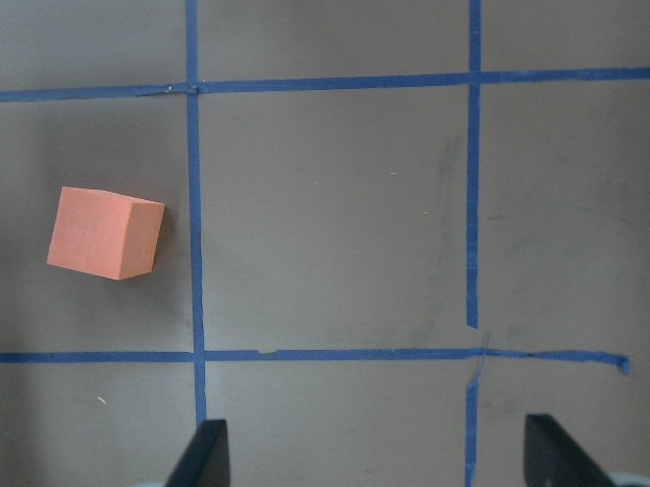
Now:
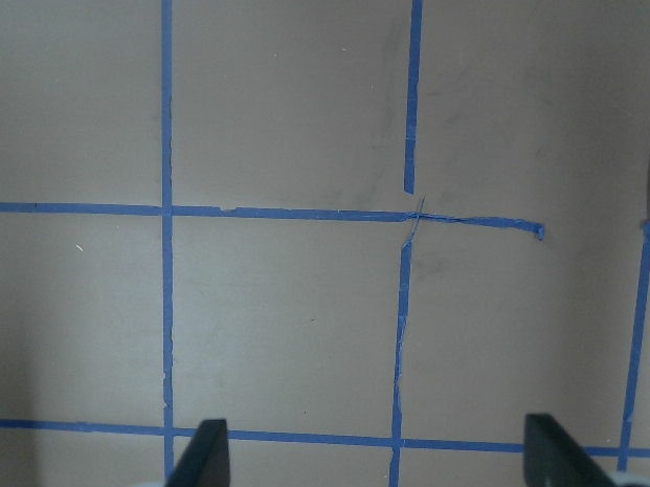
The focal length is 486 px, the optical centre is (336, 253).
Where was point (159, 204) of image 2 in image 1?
[190, 350]
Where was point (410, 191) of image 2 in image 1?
[474, 325]
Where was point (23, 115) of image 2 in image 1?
[35, 257]
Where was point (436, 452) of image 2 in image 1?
out of view
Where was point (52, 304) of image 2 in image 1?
[73, 462]
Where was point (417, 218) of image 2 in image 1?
[483, 355]
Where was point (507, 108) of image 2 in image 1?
[580, 230]
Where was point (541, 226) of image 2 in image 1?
[625, 359]
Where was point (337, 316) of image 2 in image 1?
[396, 467]
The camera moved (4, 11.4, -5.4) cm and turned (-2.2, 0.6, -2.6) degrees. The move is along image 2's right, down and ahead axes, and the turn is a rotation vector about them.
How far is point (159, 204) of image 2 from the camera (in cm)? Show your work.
In image 1: (190, 350)
Lens distortion: small
With the camera's turn undone = (190, 350) rotated by (2.2, -0.6, 2.6) degrees = (182, 324)
Shift in y = 324 - 204 = 120 px
Pixels from centre = 324 - 253 = 71 px
Depth = (focal length · move down - pixels from centre · move ahead) / shift = (486 · 11.4 - 71 · (-5.4)) / 120 = (5540.4 - (-383.4)) / 120 = 5923.8 / 120 = 49.4 cm
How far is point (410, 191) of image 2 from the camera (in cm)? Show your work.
In image 1: (474, 325)
Lens distortion: small
With the camera's turn undone = (474, 325) rotated by (2.2, -0.6, 2.6) degrees = (465, 312)
Shift in y = 312 - 191 = 121 px
Pixels from centre = 312 - 253 = 59 px
Depth = (focal length · move down - pixels from centre · move ahead) / shift = (486 · 11.4 - 59 · (-5.4)) / 121 = (5540.4 - (-318.6)) / 121 = 5859 / 121 = 48.4 cm
